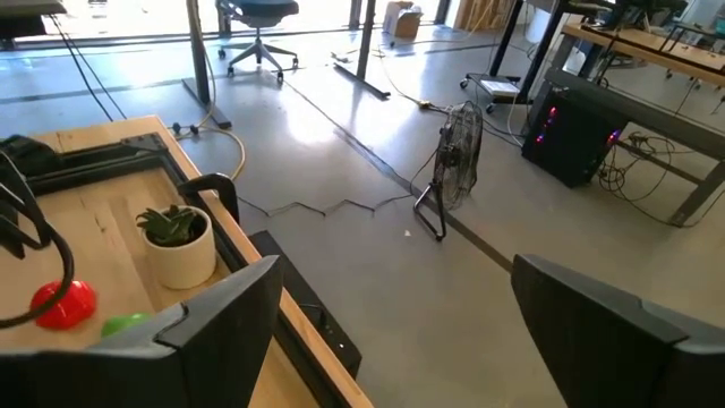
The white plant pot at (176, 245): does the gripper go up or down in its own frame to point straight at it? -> down
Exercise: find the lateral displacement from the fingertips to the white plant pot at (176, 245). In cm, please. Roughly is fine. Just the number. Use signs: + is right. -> -24
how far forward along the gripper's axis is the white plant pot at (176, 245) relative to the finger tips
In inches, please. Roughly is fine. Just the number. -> 11
